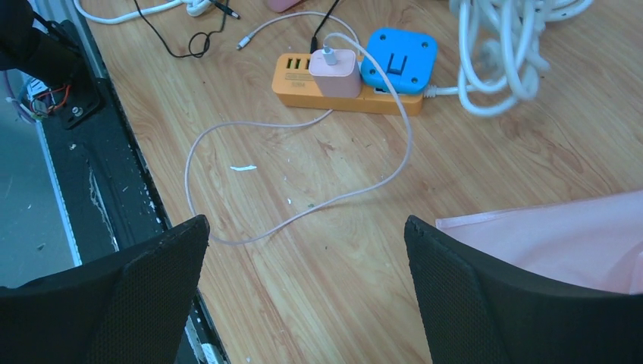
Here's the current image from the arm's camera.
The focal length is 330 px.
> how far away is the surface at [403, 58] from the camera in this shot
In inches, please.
Roughly 11.9 in.
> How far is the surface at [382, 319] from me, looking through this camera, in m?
Roughly 0.299 m from the viewpoint.
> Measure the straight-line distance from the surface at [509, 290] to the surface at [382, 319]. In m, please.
The distance is about 0.255 m.
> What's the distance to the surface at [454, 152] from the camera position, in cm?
The surface at [454, 152] sits about 32.0 cm away.
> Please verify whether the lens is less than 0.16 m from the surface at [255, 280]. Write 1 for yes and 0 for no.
0
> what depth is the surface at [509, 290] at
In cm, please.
6.7 cm, roughly.
